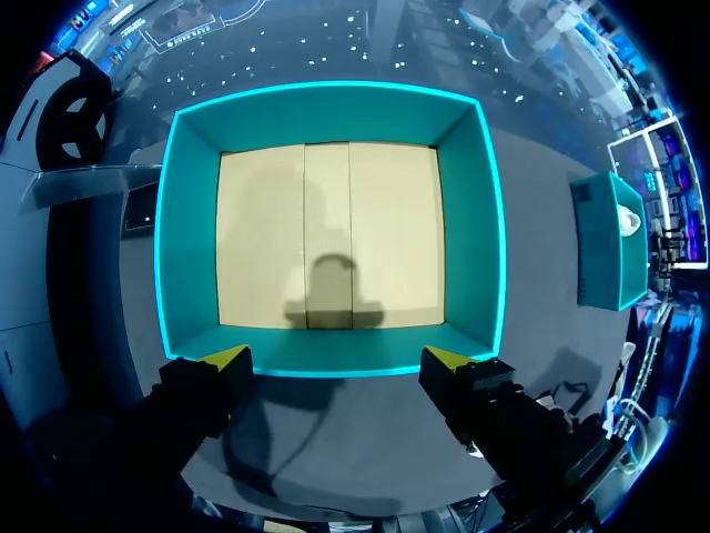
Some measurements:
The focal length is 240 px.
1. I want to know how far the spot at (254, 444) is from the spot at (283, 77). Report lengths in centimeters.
Around 70.7 cm, point to point.
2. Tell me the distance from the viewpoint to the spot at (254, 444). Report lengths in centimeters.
Estimated at 33.7 cm.
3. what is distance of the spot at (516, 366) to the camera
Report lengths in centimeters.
It's roughly 35.4 cm from the lens.
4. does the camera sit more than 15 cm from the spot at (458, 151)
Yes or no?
Yes
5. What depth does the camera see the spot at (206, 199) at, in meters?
Estimated at 0.293 m.
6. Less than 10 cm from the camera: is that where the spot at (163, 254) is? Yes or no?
No
